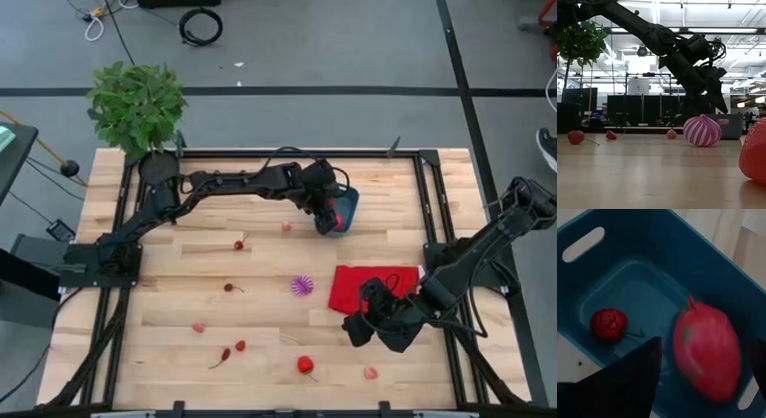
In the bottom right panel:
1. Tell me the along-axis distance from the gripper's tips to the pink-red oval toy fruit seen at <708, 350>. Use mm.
15 mm
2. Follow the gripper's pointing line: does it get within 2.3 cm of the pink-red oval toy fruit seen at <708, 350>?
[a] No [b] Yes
b
